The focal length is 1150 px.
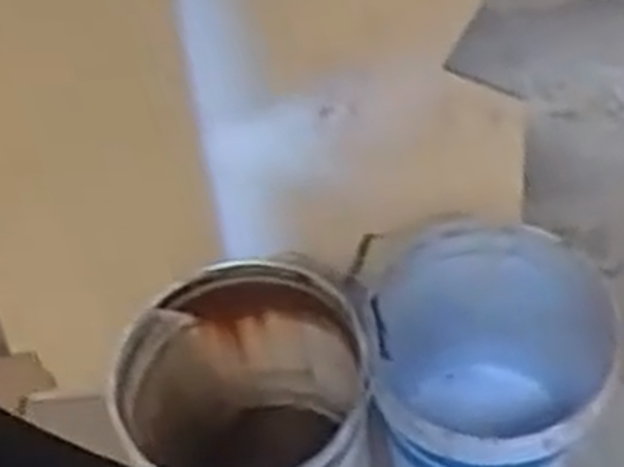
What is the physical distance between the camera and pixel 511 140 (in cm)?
134.9

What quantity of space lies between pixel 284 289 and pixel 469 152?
10.87 inches

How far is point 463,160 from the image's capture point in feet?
4.50

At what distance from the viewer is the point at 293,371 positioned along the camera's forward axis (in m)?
1.50

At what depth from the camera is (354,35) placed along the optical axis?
51.30 inches

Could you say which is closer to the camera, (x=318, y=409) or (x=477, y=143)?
(x=477, y=143)

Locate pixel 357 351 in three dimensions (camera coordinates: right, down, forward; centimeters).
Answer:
(5.2, 13.1, 128.7)

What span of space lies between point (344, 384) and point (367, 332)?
23.6 cm

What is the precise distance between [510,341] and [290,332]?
1.002 ft

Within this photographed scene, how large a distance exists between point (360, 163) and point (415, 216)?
10.1 cm

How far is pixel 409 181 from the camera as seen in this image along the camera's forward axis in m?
1.41

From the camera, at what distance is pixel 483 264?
1.46 meters

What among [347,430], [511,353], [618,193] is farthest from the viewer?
[618,193]

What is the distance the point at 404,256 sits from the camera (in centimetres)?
143.0

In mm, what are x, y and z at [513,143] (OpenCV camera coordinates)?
(238, -106, 1349)

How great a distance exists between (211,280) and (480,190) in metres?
0.34

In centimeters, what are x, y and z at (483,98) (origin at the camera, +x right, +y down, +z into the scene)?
(19.9, -15.7, 132.9)

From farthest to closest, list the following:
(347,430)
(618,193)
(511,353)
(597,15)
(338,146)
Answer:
(597,15)
(618,193)
(511,353)
(338,146)
(347,430)

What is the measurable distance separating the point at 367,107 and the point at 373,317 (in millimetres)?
245

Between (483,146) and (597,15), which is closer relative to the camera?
(483,146)

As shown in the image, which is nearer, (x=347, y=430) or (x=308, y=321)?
(x=347, y=430)

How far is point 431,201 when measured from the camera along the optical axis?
1.42 m

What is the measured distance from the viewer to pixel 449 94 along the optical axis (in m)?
1.32
